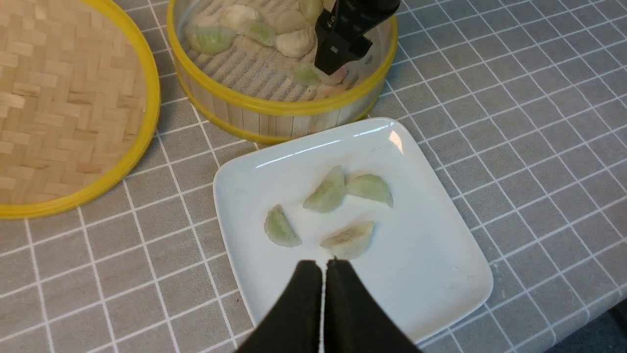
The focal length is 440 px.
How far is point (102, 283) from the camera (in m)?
0.411
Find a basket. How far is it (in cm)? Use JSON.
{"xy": [266, 121], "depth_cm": 46.3}
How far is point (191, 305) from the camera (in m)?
0.411
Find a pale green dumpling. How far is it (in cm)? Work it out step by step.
Position in the image: (279, 232)
Edges: (269, 211), (289, 247)
Size in the image = √((289 - 269)² + (247 - 211)²) = 41 px
Physical size ≈ 4.1 cm
Distance = focal length × physical size / size in the image = 440 × 4.1 / 41 = 44.0 cm
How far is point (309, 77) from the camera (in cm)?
50.8
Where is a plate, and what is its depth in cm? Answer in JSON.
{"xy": [423, 271], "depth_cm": 44.7}
